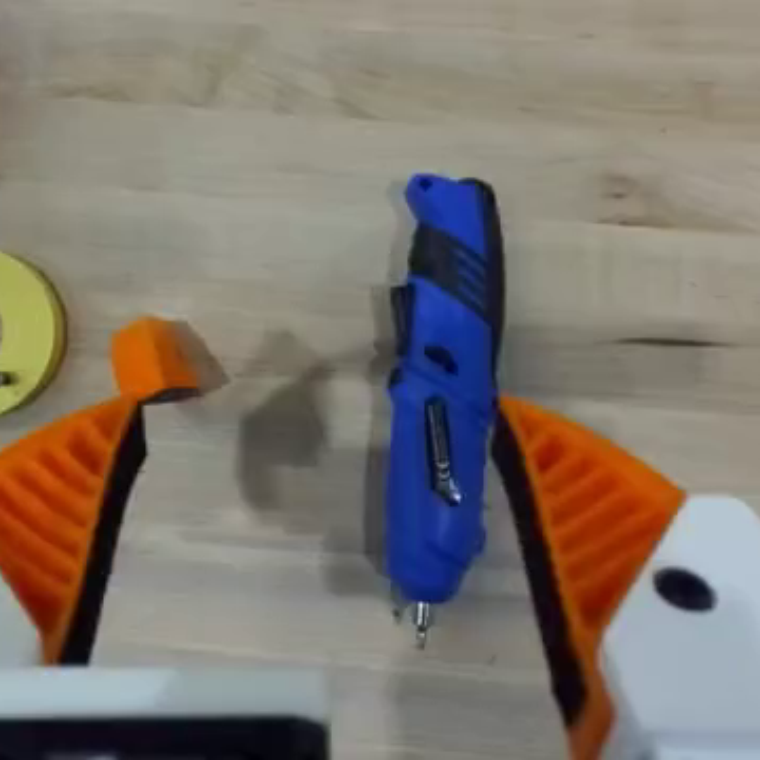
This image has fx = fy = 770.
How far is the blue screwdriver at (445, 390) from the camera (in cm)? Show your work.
Physical size ≈ 20.1 cm
Endpoints: (440, 603), (450, 181)
Apparent size = √((450 − 440)² + (603 − 181)²) = 422 px
Distance from the camera = focal length × physical size / apparent size = 770 × 20.1 / 422 = 36.7 cm
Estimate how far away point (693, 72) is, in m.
0.399
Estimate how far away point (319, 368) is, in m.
0.404
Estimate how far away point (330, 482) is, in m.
0.403
